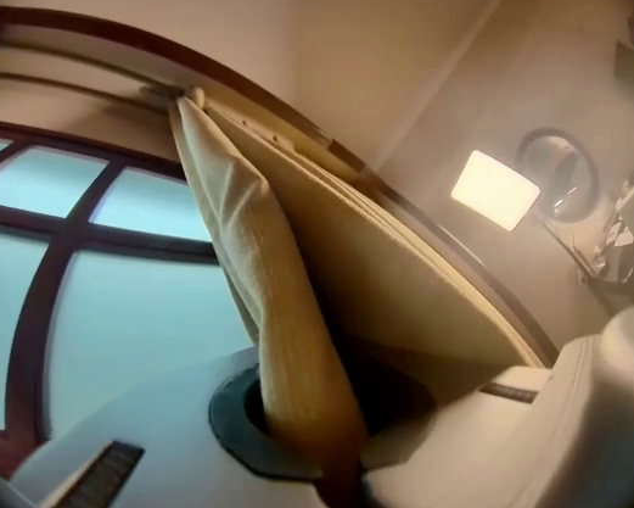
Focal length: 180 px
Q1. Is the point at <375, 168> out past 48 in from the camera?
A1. Yes.

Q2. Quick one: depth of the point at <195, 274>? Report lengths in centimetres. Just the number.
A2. 23.5

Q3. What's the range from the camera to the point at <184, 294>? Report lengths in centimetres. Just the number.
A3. 20.4

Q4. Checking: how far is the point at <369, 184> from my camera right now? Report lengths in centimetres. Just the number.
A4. 100.3

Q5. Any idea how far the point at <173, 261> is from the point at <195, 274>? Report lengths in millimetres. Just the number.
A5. 38

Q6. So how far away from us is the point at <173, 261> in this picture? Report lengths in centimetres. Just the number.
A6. 22.4

